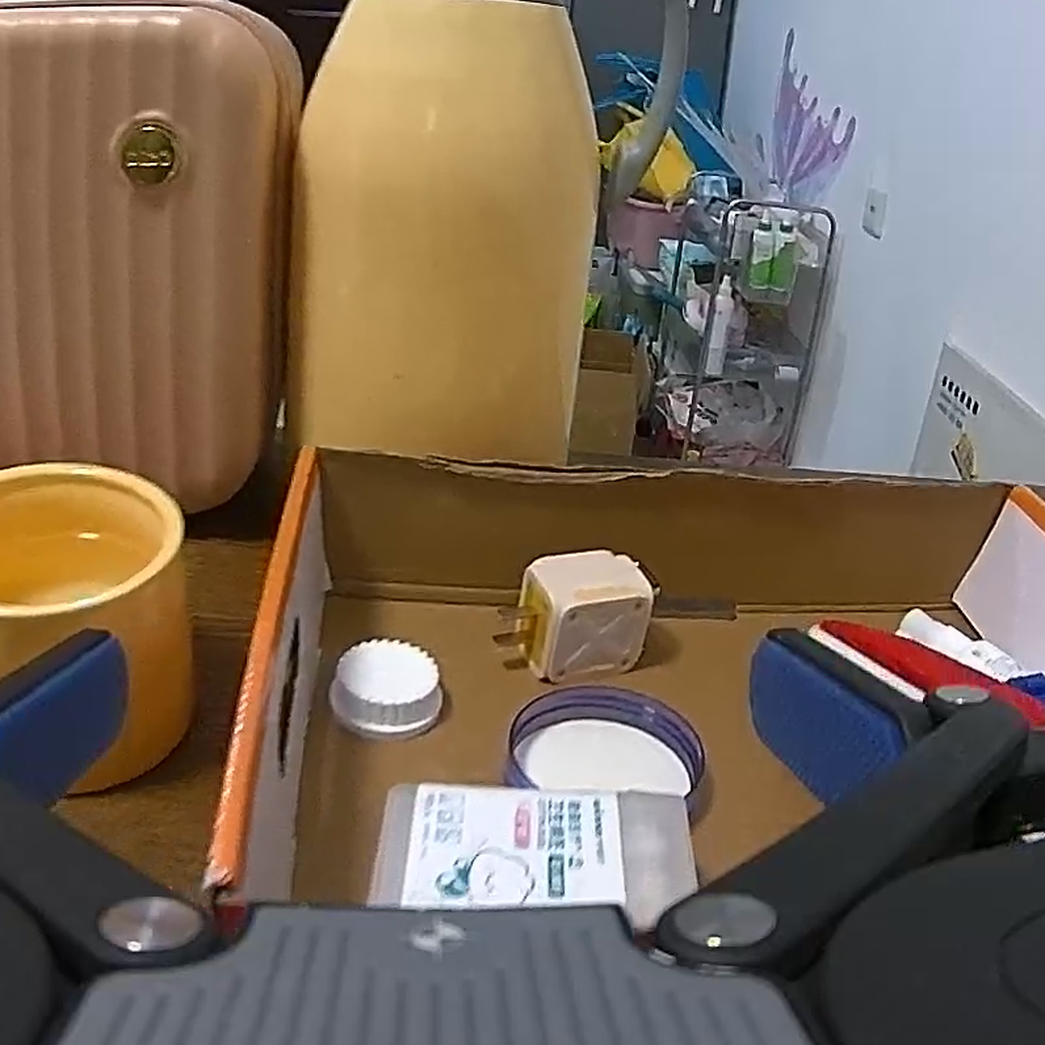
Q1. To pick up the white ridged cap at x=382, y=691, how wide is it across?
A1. Roughly 39 millimetres

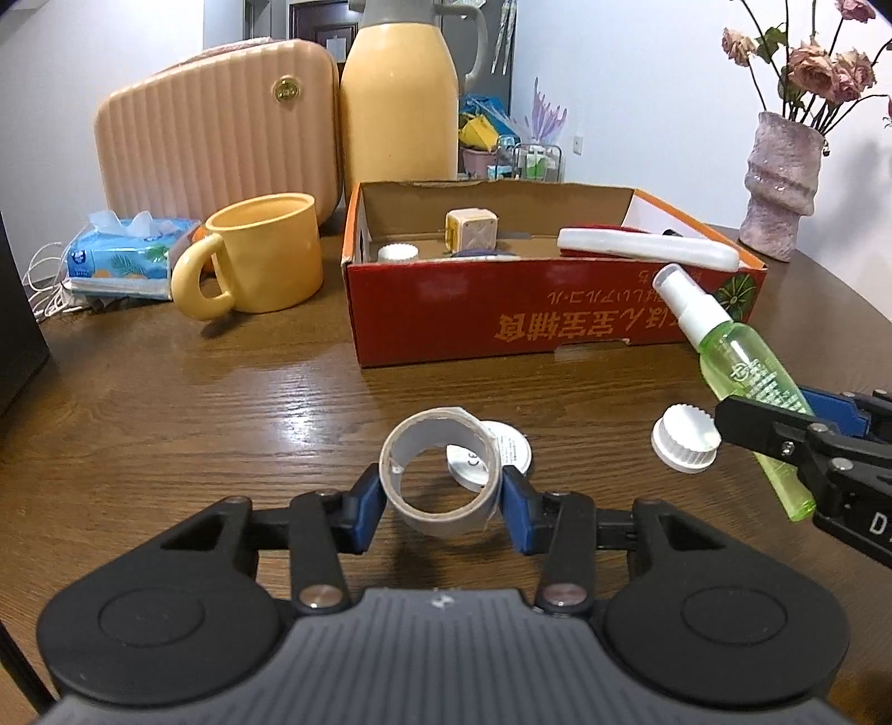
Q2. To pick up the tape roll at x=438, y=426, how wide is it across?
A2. Roughly 41 millimetres

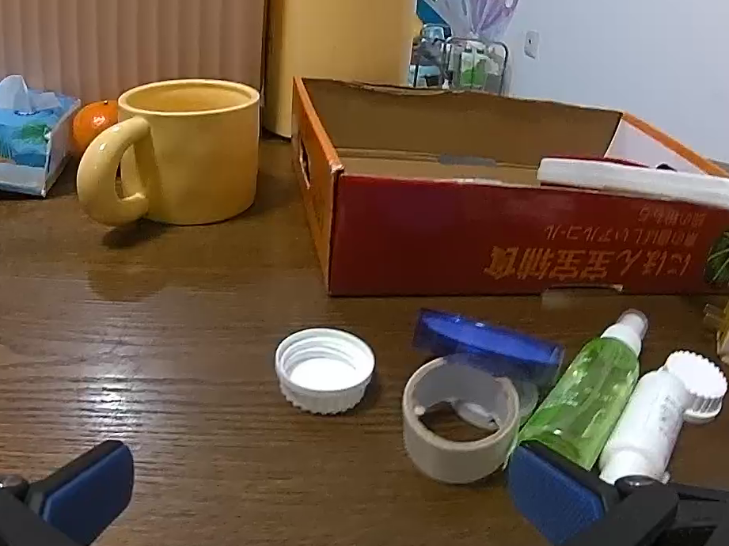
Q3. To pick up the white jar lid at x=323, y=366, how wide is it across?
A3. Roughly 40 millimetres

